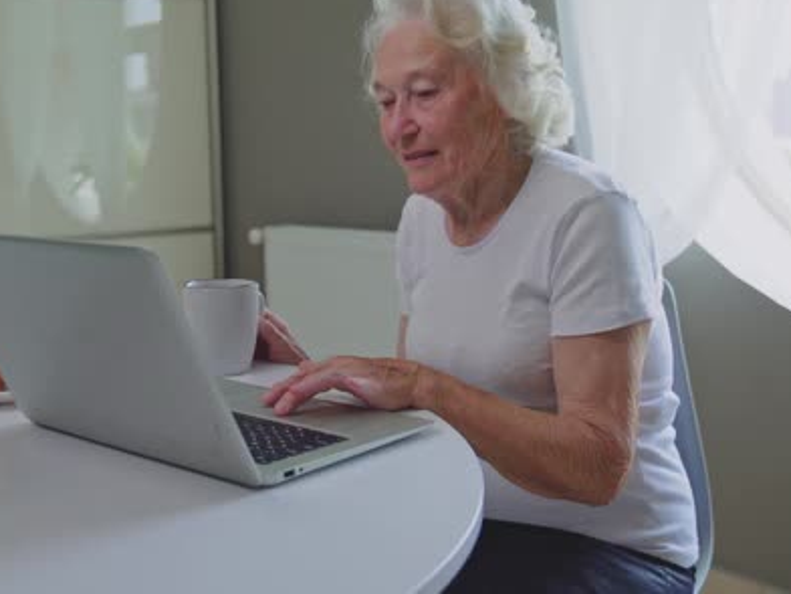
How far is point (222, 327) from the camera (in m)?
1.262
